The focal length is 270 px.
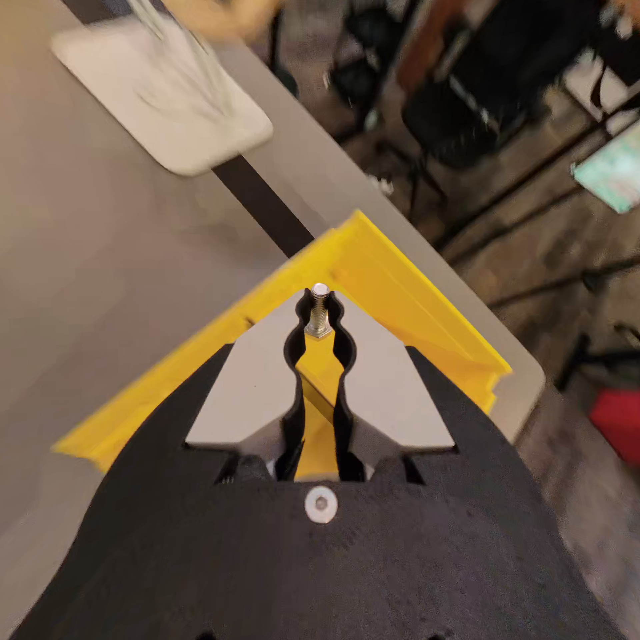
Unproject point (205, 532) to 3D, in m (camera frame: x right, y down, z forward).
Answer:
(-0.020, 0.036, 0.046)

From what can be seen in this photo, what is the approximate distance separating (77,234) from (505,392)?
553mm

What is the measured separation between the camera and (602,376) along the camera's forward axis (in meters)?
1.996

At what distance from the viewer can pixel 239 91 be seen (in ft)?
1.249

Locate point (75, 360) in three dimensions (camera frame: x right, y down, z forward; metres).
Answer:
(-0.229, 0.038, 0.252)

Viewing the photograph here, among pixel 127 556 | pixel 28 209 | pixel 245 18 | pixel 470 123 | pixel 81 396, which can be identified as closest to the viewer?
pixel 127 556

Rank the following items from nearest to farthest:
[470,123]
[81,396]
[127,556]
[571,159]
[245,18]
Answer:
[127,556] < [245,18] < [81,396] < [470,123] < [571,159]

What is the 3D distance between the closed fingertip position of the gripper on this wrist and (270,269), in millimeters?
192

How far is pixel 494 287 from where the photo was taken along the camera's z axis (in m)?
1.939

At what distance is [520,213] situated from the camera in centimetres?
222.9

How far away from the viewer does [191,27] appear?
195 mm

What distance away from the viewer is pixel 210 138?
35.0cm

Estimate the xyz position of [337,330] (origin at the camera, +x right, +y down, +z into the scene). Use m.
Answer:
(0.007, 0.004, 0.105)

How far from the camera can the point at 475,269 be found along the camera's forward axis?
193.4 centimetres

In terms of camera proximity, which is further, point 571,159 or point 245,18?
point 571,159

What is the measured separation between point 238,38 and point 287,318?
226mm

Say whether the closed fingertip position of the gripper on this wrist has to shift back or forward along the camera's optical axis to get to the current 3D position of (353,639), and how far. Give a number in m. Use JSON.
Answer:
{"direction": "back", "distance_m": 0.116}

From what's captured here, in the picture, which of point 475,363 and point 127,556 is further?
point 475,363

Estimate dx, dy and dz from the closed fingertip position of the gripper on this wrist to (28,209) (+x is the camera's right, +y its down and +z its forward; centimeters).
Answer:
(-29.8, -9.8, 12.2)

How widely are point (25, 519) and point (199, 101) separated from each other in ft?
1.558

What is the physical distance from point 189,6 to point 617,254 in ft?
11.827

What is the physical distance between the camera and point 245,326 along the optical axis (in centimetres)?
23.5

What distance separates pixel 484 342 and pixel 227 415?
25.9cm

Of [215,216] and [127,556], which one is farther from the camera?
[215,216]

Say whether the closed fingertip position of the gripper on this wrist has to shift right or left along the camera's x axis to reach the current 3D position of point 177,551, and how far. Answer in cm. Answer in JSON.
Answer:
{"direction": "left", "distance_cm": 2.4}

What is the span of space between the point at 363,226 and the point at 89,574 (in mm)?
267

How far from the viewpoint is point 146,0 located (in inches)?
12.69
